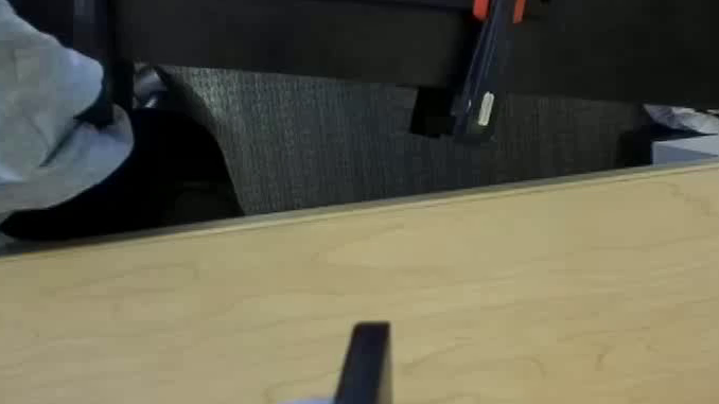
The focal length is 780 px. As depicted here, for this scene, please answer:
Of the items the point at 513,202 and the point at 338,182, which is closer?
the point at 513,202

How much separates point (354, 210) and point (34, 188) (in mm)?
160

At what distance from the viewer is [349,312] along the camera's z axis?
45.2 centimetres

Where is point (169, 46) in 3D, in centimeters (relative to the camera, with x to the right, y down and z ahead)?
(-9.4, -7.7, 41.4)

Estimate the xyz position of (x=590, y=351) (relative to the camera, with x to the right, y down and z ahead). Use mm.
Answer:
(148, 96, 482)

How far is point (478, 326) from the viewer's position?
1.533 feet

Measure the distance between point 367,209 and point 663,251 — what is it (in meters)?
0.194

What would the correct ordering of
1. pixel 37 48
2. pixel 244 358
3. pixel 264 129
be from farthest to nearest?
pixel 264 129
pixel 244 358
pixel 37 48

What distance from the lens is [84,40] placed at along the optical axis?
15.22 inches

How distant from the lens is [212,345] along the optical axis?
17.40 inches

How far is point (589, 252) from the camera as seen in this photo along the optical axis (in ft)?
1.543

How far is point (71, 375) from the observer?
43.2 cm

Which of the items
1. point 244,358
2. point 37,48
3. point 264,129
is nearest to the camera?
point 37,48

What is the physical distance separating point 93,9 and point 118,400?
0.205 meters

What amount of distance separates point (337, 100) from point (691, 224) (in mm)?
809

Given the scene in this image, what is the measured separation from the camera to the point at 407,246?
1.479 ft

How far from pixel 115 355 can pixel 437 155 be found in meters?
0.889

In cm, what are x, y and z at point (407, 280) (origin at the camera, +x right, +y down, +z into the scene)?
(2.9, 4.6, 45.5)

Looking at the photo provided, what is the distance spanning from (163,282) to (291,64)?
13.5 cm

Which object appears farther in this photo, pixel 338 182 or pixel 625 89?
pixel 338 182

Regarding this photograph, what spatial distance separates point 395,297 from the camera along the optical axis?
1.492 feet

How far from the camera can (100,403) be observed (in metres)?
0.437

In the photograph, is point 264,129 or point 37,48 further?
point 264,129
